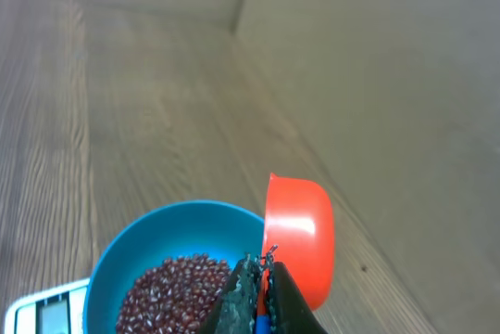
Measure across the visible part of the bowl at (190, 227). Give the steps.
Physical size ≈ 14.3 cm
Opposite edges: (86, 296), (247, 210)
Size in pixels = √((247 - 86)² + (296 - 210)²) = 183 px
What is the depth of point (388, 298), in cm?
40.2
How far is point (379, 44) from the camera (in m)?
0.444
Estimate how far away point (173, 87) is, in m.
0.591
